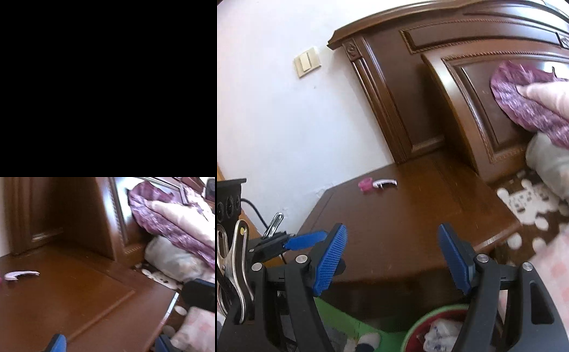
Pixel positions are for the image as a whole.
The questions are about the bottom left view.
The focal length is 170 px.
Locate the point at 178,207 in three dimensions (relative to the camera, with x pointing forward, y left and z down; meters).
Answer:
(0.508, -0.240, -0.203)

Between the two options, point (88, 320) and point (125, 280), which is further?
point (125, 280)

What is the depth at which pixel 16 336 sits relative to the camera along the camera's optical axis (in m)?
0.180

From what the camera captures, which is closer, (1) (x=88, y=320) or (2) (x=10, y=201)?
(1) (x=88, y=320)

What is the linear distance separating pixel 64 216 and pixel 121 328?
14.74 inches

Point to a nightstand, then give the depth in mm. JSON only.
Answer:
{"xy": [51, 314], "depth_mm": 224}

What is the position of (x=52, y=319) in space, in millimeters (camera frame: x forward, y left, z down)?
(215, 78, 76)

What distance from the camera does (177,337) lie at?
268mm

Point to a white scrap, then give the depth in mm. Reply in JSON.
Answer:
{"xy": [22, 274], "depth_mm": 310}

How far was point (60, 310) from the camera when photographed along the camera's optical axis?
0.234m

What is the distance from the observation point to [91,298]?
0.266 meters

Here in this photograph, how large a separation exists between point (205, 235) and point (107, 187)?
0.308m

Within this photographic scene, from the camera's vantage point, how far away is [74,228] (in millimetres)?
458

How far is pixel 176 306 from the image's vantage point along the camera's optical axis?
366mm

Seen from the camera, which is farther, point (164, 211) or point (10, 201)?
point (164, 211)

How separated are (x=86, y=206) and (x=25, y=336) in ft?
1.097

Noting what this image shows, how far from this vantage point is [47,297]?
256 millimetres

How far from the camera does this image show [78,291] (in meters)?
0.280

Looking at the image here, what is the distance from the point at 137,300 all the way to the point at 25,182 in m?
0.370
